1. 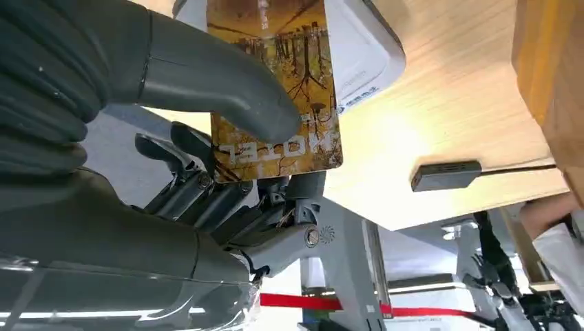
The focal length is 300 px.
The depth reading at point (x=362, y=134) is 291 mm.
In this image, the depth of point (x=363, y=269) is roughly 1398 mm.
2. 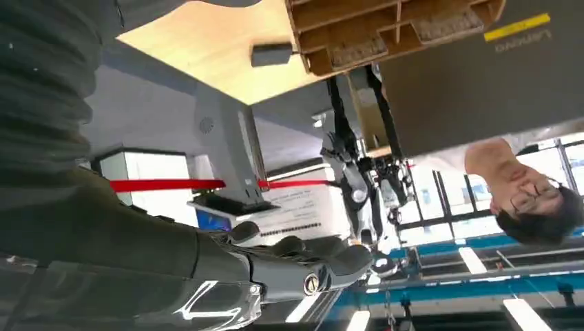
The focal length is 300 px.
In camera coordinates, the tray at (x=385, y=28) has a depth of 290 mm.
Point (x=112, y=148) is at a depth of 3257 mm.
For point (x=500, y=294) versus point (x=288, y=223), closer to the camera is point (x=500, y=294).
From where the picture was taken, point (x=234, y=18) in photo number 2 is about 418 mm away.
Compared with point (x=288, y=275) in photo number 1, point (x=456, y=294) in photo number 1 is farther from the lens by 1873 mm.
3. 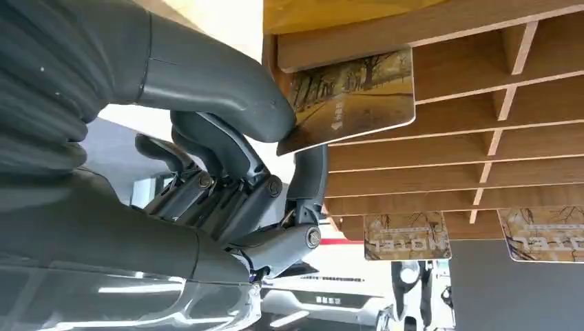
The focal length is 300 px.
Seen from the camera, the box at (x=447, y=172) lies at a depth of 180 mm.
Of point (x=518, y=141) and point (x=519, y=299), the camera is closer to point (x=518, y=141).
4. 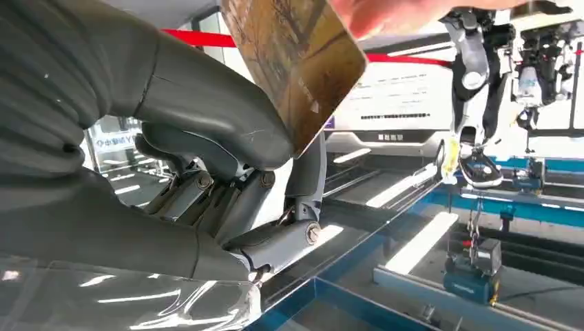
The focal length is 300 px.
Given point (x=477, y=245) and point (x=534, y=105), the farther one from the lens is point (x=534, y=105).
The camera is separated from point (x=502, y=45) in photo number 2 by 380 mm.
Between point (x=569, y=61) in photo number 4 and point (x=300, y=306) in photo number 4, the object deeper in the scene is point (x=569, y=61) in photo number 4.
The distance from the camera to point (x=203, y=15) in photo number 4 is 3306 mm.
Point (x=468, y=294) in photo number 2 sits 3872 mm from the camera.
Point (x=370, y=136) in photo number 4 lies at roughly 7310 mm from the camera.
